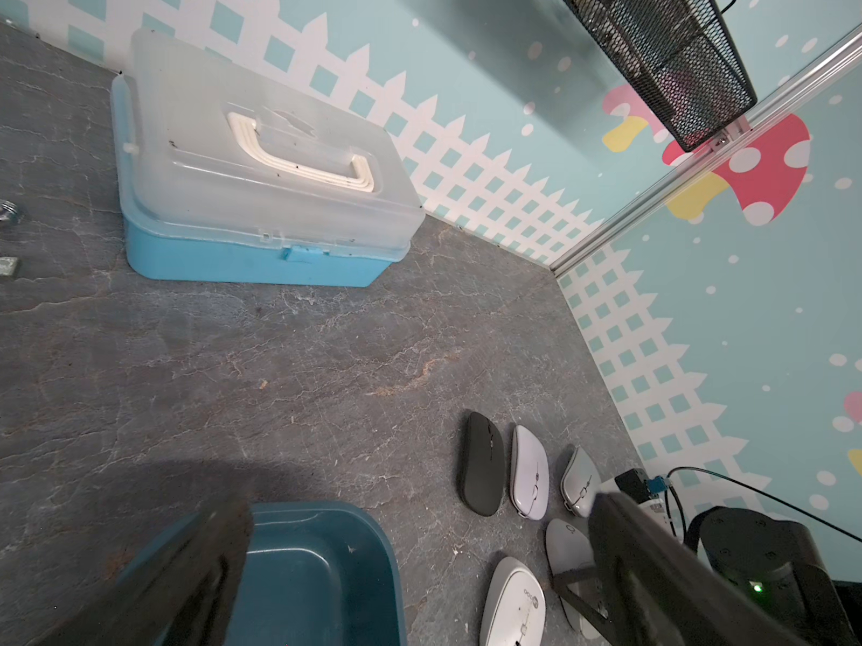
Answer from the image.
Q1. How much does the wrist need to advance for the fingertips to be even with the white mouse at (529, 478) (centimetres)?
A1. 24.7

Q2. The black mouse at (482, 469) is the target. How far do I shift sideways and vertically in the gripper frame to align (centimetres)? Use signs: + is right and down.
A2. (+7.7, +24.0)

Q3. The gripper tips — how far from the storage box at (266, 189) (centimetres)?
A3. 25.7

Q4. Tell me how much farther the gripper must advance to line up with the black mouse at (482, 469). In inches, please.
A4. 8.8

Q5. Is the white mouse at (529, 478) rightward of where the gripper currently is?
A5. yes

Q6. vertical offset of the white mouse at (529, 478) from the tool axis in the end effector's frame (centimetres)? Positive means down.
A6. +28.1

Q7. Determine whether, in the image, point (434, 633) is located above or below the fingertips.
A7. below

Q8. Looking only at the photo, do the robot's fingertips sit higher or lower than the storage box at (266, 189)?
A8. lower

